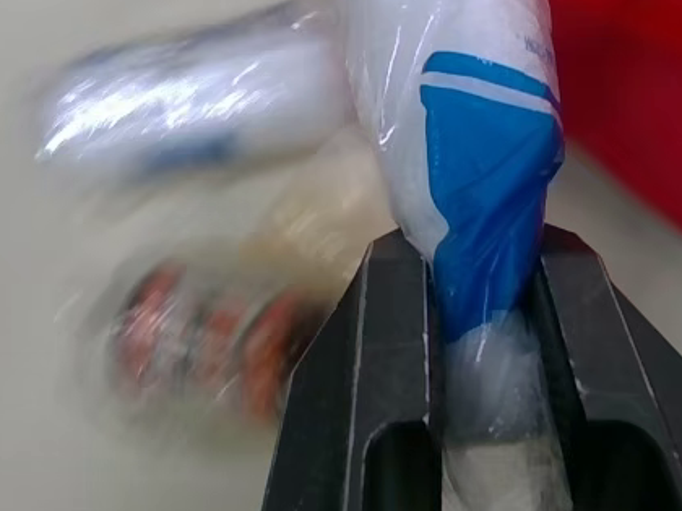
The white-and-blue wrapped packet seen at x=463, y=91 is at a depth of 74 mm.
The real-world distance between the surface at x=539, y=442 and the white-and-blue wrapped packet seen at x=463, y=91 is approximately 41 mm.
The surface at x=492, y=351 is at a depth of 68 mm.
Looking through the camera, the surface at x=57, y=130 is about 177 mm away.
Of the surface at x=403, y=289 and the surface at x=93, y=90, nearest the camera position is the surface at x=403, y=289.
Looking through the camera, the surface at x=93, y=367 is about 160 mm away.
In the real scene, the surface at x=93, y=367 and the surface at x=57, y=130 are separated by 66 mm, point to point.
